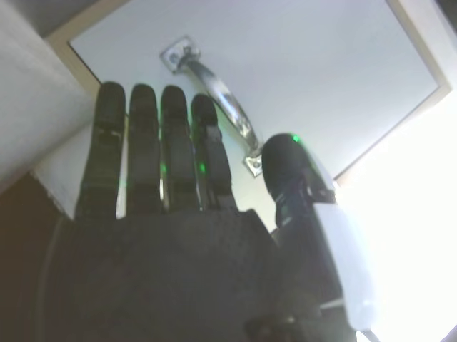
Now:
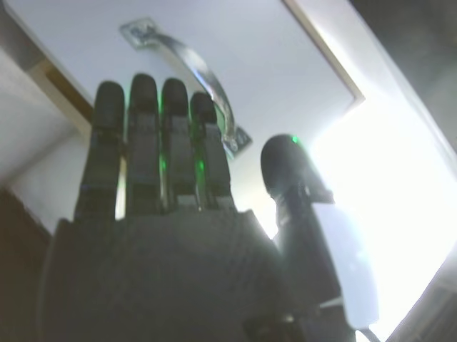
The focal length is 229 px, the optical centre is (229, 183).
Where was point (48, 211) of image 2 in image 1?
[70, 197]
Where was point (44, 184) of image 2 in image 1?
[68, 169]
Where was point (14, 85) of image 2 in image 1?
[32, 57]
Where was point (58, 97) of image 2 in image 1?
[81, 71]
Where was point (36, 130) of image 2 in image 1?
[59, 109]
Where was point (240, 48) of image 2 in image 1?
[304, 16]
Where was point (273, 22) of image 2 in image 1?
out of view
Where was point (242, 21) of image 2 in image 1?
out of view
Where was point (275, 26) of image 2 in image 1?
out of view
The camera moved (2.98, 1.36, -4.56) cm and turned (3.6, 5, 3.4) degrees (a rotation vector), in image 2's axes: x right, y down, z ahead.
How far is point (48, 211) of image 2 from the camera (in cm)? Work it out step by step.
In image 1: (70, 197)
Lens distortion: too large to triangulate
Depth: about 37.8 cm
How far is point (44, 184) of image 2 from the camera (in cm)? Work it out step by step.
In image 1: (68, 169)
Lens distortion: too large to triangulate
Depth: about 37.9 cm
